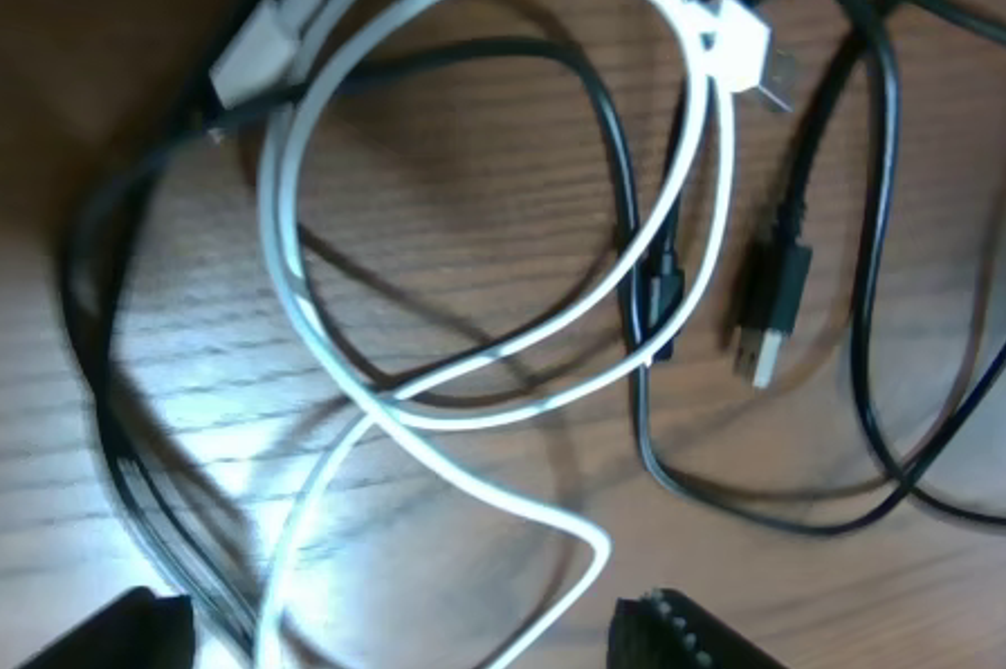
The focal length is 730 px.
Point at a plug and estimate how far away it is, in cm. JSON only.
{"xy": [775, 270], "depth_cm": 17.2}
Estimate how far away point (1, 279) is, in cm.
13.1
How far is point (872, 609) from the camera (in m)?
0.246
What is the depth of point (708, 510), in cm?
20.7
